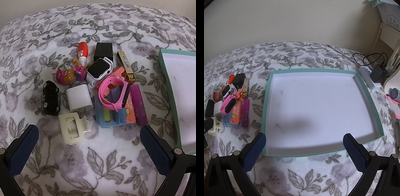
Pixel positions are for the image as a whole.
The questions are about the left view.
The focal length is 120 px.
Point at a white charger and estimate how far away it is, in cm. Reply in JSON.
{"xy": [78, 99], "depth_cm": 21.3}
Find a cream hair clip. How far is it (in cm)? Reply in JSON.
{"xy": [72, 129], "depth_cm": 19.5}
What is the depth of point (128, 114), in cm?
18.6
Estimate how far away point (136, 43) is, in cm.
28.5
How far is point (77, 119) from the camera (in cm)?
19.9
